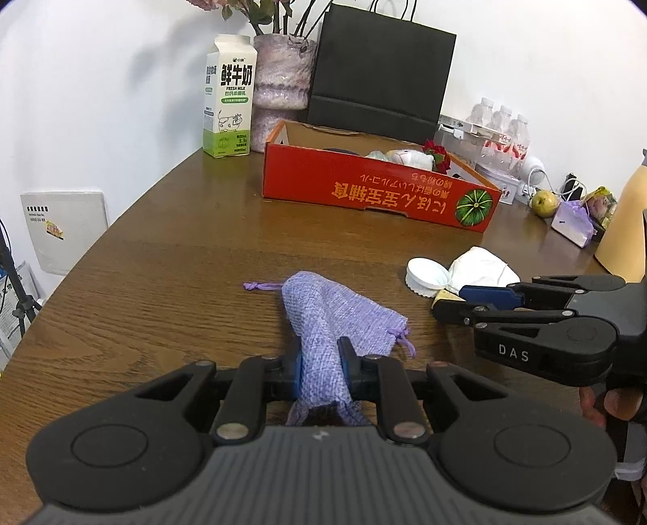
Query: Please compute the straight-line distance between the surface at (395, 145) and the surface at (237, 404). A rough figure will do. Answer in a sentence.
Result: The surface at (237, 404) lies at a distance from the surface at (395, 145) of about 0.55 meters.
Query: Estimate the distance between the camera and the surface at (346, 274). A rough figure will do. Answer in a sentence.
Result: The surface at (346, 274) lies at roughly 0.26 meters from the camera.
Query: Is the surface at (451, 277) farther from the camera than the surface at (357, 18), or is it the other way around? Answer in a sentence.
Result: In this photo, of the surface at (451, 277) and the surface at (357, 18), the more distant one is the surface at (357, 18).
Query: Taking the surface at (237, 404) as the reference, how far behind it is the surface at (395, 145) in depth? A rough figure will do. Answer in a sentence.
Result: The offset in depth of the surface at (395, 145) relative to the surface at (237, 404) is 0.46 meters.
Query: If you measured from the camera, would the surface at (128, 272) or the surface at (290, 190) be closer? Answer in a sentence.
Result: Comparing the surface at (128, 272) with the surface at (290, 190), the nearer to the camera is the surface at (128, 272).
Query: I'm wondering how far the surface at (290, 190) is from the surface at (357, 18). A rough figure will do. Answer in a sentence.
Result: Going straight from the surface at (357, 18) to the surface at (290, 190) covers 0.38 meters.
